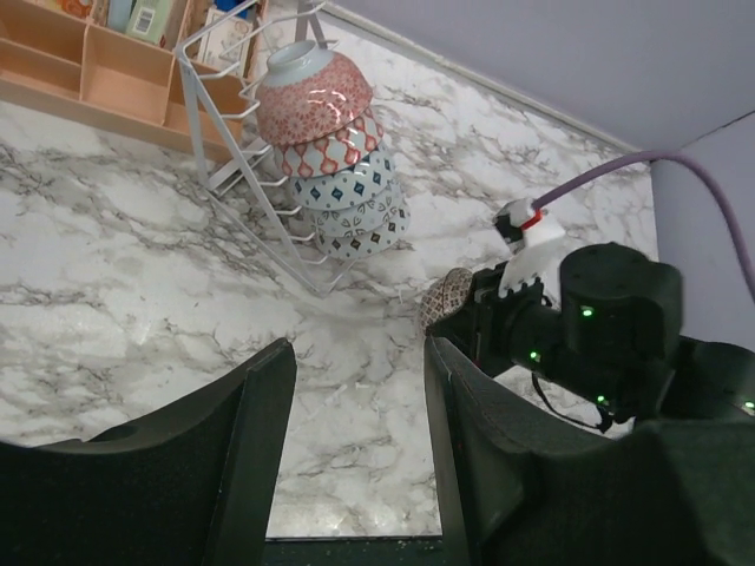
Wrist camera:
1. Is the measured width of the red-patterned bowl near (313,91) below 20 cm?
yes
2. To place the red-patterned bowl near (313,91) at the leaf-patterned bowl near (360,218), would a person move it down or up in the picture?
down
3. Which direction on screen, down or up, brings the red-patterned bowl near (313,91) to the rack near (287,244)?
down
